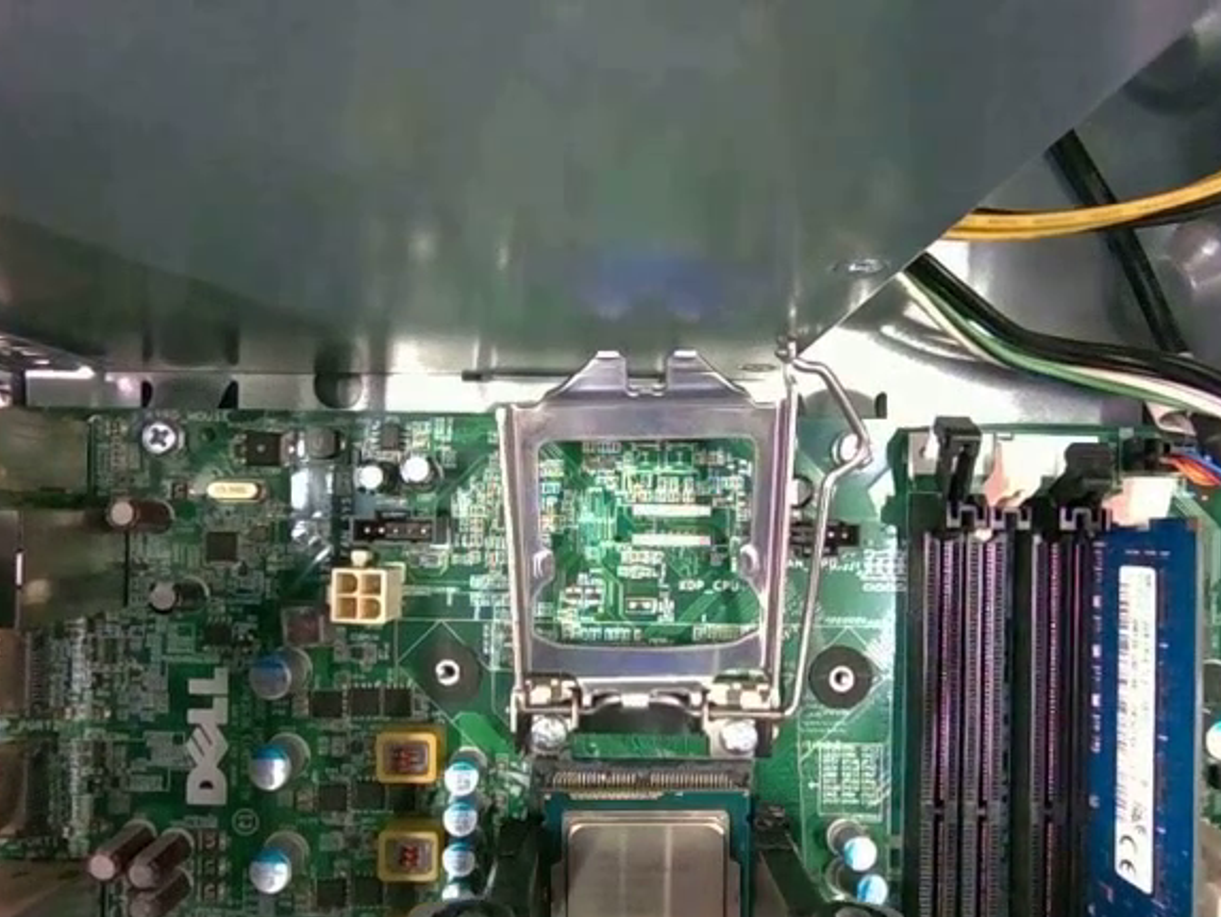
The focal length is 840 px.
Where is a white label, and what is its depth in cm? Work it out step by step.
Position in the image: (1134, 828)
Endpoints: (1134, 886), (1138, 566)
Span in the image = √((1138 - 1134)² + (886 - 566)²) = 320 px
True span ≈ 5.4 cm
Distance from the camera = focal length × true span / span in the image = 840 × 5.4 / 320 = 14.2 cm
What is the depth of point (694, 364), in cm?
13.3
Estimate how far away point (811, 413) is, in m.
0.168
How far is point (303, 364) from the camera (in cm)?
16.0
